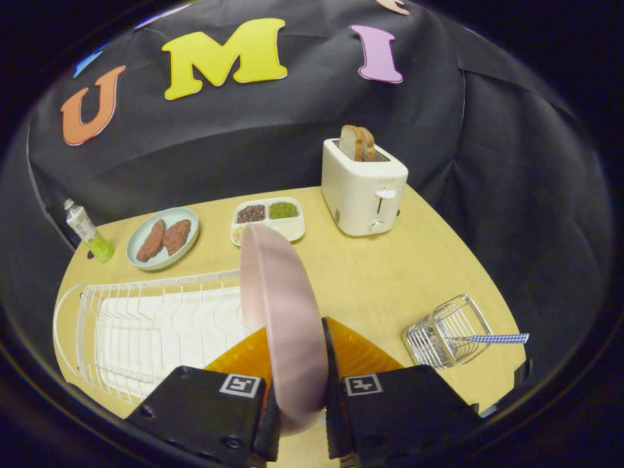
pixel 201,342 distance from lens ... 25cm
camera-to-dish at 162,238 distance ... 43cm
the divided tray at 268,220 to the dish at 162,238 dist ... 28cm
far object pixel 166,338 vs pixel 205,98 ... Pixel 205,98
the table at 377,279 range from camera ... 36cm
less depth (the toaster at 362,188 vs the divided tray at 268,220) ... The toaster
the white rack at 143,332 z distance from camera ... 24cm
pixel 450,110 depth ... 54cm
